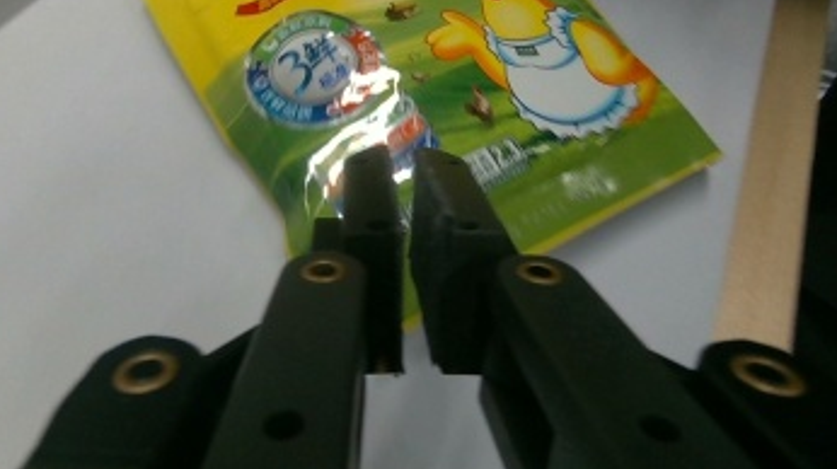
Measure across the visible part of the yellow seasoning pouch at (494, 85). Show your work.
Real size ≈ 14.7 cm
Edge pixels: (192, 85), (664, 85)
Size in pixels = 664 − 192 = 472 px
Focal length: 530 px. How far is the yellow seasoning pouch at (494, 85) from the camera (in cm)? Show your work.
Distance = focal length × real size / size in pixels = 530 × 14.7 / 472 = 16.5 cm
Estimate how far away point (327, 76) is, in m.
0.15
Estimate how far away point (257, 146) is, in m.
0.15
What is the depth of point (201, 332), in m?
0.14
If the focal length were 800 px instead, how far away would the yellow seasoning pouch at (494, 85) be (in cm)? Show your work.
Distance = focal length × real size / size in pixels = 800 × 14.7 / 472 = 24.9 cm
